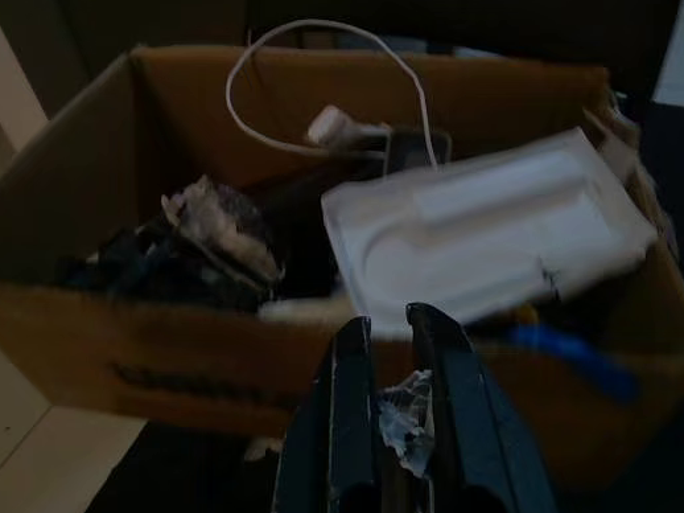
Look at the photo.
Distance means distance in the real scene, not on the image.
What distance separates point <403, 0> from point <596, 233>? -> About 11.9 in
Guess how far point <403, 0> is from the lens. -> About 19.0 in
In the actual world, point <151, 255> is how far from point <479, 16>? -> About 13.4 in
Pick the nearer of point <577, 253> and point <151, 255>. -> Point <577, 253>
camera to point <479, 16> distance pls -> About 18.3 in
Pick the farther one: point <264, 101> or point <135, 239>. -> Point <264, 101>
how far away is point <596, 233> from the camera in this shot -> About 11.5 in
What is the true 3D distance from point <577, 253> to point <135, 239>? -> About 12.6 in
